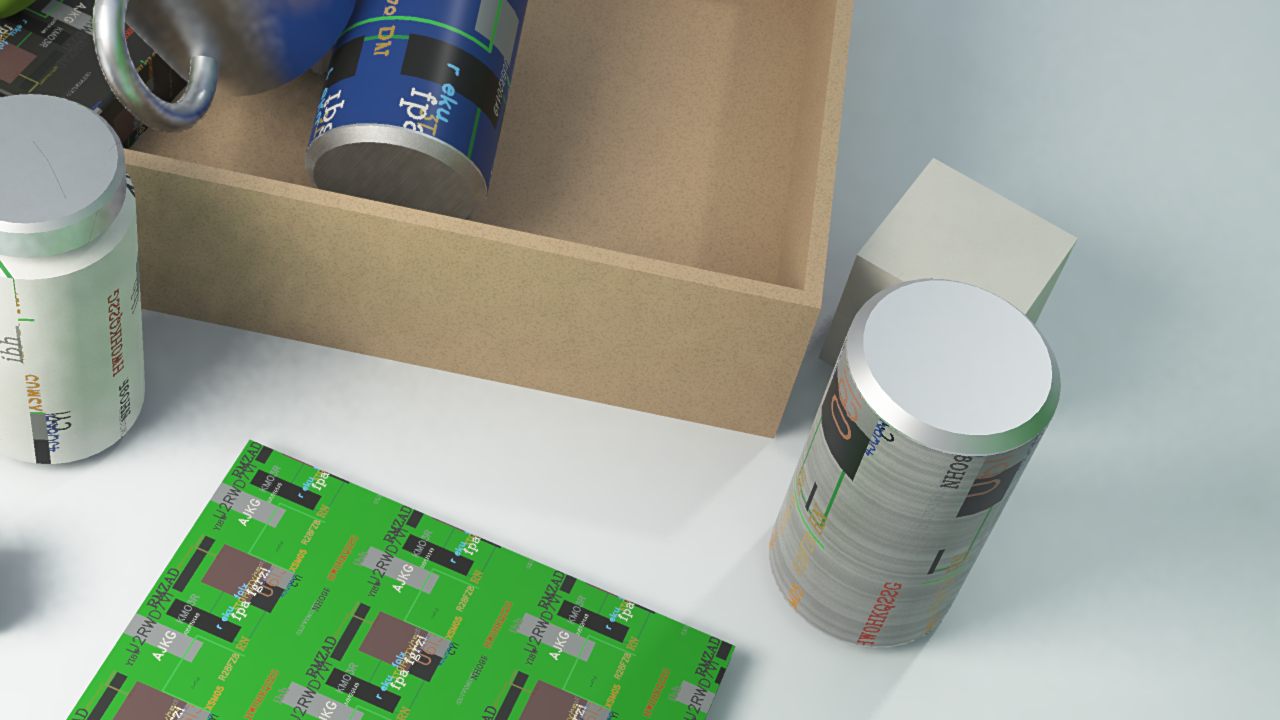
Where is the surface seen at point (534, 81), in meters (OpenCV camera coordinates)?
(-0.042, -0.111, 0.830)

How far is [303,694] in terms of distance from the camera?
2.113ft

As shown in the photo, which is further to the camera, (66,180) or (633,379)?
(633,379)

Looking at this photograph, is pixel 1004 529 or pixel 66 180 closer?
pixel 66 180

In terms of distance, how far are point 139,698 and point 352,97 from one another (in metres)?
0.221

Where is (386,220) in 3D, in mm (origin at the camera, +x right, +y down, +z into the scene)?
(-83, -46, 681)

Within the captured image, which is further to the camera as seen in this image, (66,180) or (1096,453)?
(1096,453)

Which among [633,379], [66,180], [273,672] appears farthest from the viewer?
[633,379]

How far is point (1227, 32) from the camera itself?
3.017 ft

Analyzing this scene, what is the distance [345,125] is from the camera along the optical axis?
2.358 feet

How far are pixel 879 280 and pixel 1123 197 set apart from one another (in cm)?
17.0

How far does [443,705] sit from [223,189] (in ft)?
0.599

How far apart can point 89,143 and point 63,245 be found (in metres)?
0.034

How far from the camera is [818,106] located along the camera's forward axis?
2.513ft

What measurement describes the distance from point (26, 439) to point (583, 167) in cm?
24.3

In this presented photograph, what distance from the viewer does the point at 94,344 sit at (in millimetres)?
645

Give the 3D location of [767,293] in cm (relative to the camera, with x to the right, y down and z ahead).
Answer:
(4.2, -2.2, 68.6)

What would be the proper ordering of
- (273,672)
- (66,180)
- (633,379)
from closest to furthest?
1. (66,180)
2. (273,672)
3. (633,379)

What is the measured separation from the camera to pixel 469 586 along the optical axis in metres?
0.677

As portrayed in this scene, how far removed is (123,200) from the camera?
2.040 ft

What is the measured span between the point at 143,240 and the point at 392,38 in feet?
0.369

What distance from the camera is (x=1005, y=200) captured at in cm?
75.0

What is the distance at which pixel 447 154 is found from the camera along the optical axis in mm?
721
